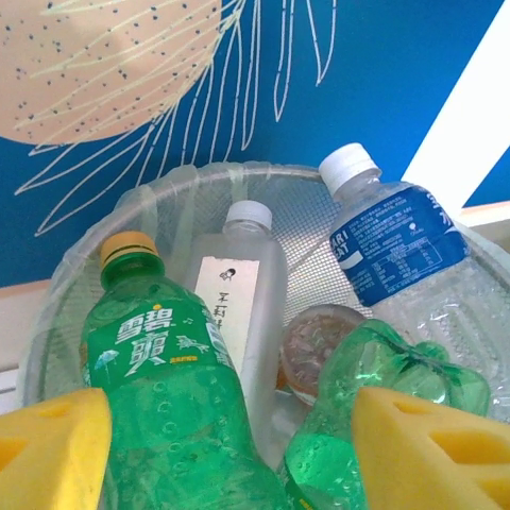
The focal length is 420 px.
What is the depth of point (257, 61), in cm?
27.7
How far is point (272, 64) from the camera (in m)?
0.28
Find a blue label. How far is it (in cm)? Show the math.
Pixel: (404, 239)
Edges: (343, 269), (449, 217)
Apparent size = sqrt((449 - 343)^2 + (269 - 217)^2) = 118 px
Real size: about 6.1 cm
Distance = focal length * real size / apparent size = 420 * 6.1 / 118 = 21.7 cm
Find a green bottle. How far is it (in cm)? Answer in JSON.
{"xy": [319, 472], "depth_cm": 16.4}
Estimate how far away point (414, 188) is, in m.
0.22
